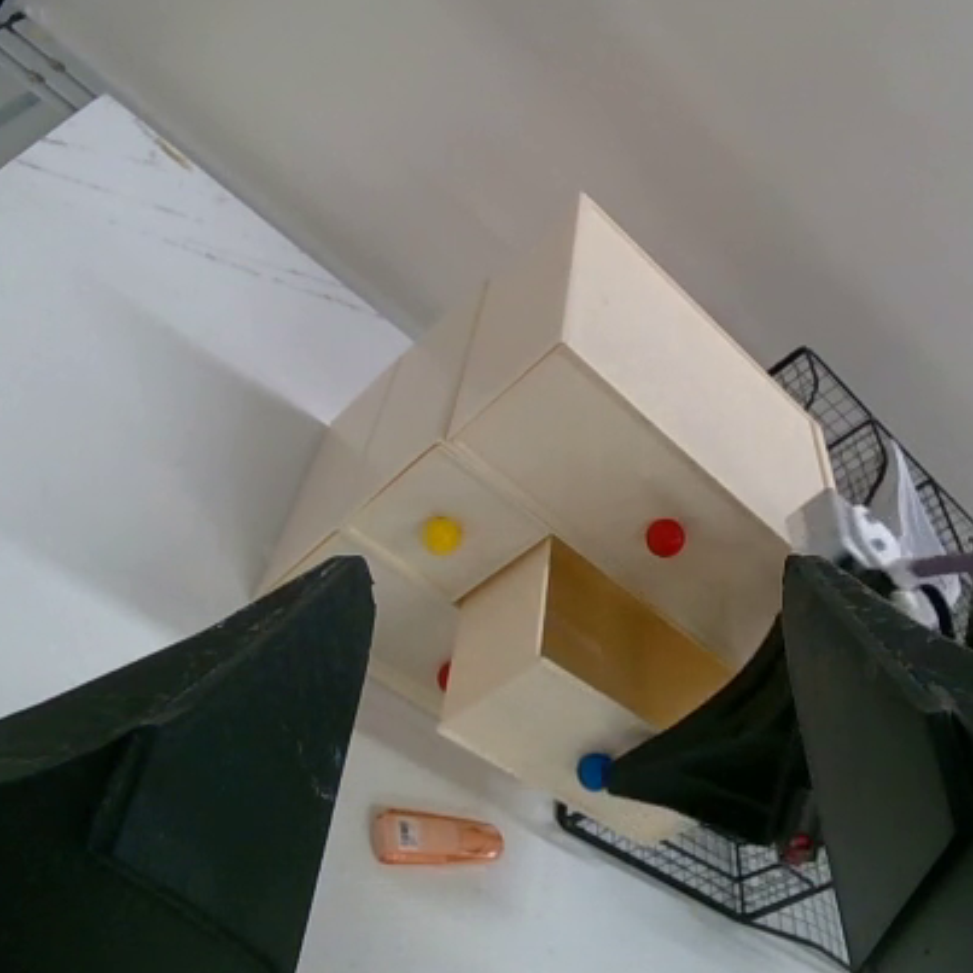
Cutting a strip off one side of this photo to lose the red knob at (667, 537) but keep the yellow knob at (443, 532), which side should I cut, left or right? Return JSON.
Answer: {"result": "right"}
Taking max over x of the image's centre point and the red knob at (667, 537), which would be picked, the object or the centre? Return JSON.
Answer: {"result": "the object"}
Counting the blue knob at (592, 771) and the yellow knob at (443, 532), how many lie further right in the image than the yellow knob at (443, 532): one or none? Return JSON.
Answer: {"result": "one"}
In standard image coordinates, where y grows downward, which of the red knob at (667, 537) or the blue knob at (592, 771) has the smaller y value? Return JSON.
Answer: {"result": "the red knob"}
